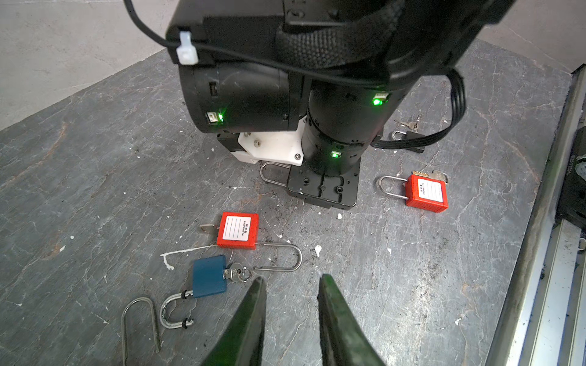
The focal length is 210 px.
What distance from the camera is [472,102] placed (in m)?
0.389

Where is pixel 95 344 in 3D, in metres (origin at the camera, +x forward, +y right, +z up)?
(0.213, -0.204, -0.166)

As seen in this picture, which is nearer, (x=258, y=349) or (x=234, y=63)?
(x=258, y=349)

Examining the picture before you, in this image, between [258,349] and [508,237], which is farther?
[508,237]

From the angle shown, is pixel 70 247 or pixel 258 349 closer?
pixel 258 349

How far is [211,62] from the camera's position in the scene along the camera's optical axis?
0.099m

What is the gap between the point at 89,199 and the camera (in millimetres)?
289

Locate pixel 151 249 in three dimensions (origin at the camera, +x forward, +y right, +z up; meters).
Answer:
(0.258, -0.178, -0.090)

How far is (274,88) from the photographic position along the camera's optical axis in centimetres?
10.5

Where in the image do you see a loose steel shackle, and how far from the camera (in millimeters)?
(124, 324), 219 millimeters

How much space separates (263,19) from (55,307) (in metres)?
0.351

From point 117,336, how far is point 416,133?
477mm

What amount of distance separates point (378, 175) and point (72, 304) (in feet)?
1.341

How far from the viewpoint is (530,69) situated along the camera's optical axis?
1.438ft

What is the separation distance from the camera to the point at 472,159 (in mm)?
327

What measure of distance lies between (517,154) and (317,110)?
0.394 meters

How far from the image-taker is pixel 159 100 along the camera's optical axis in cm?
38.3

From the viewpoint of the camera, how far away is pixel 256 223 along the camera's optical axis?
0.254 metres

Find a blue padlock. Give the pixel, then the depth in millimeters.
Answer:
[209,277], 230 millimeters

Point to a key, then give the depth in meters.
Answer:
(207,226), 0.264 meters
